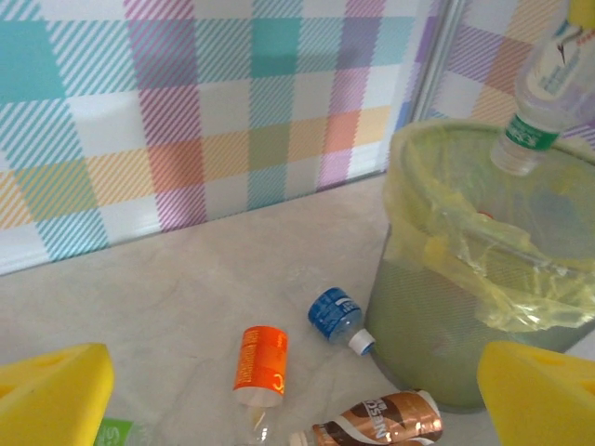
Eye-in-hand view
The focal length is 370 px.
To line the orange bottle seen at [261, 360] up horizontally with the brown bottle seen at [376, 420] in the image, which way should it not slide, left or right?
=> left
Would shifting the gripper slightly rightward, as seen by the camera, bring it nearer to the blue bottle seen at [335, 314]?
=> yes
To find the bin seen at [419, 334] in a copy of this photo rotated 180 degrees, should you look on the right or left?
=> left
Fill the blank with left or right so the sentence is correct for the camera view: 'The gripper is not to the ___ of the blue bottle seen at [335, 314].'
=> right
